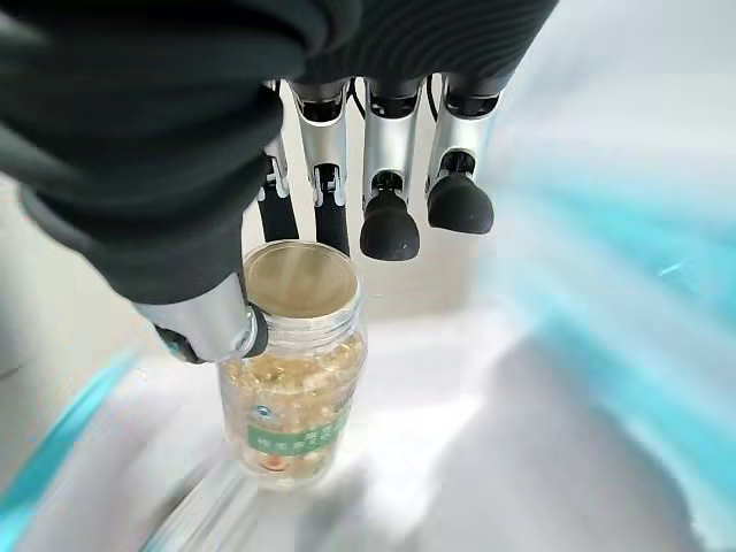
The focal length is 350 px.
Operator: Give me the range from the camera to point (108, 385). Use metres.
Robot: 0.323 m
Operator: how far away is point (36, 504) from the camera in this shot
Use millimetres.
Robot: 231 mm
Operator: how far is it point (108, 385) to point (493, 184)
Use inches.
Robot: 16.5 in
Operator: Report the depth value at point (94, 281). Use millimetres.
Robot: 592 mm
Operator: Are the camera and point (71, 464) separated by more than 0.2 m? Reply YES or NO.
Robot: YES
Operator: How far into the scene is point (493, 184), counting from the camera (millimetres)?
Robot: 372 mm
